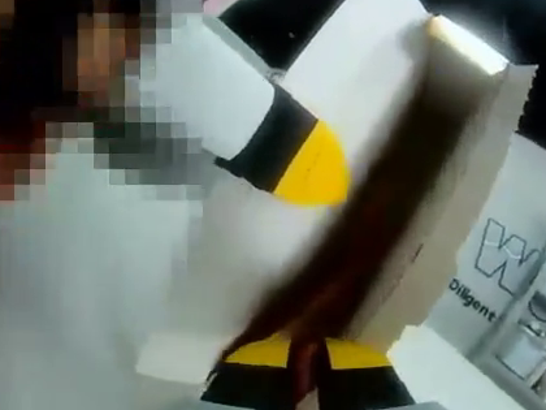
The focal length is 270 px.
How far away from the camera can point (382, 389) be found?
6.5 cm

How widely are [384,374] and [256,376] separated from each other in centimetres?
4.2

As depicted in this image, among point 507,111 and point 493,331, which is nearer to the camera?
point 507,111

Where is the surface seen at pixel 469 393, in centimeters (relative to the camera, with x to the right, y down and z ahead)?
(34.1, 34.9, 31.3)

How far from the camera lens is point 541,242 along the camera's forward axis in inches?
59.37

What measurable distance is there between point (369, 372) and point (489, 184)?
0.252ft

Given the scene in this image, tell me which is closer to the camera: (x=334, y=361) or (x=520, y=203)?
(x=334, y=361)

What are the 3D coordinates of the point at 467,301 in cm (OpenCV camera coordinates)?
(166.2, 85.7, 185.6)

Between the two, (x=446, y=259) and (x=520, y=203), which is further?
(x=520, y=203)

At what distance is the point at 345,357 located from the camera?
0.086 metres

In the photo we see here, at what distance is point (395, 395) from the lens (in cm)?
6.1

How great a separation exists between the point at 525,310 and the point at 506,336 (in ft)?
1.729

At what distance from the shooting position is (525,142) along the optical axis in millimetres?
1757

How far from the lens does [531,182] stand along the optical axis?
1.679 meters

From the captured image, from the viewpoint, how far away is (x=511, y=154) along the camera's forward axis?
1.844m

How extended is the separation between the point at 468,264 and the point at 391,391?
8.381ft

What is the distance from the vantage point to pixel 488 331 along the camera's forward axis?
5.375 ft

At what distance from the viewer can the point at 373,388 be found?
0.217 ft

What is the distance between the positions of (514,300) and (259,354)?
2604mm

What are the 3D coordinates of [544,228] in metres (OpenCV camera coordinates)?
(2.330, 0.213, 1.516)
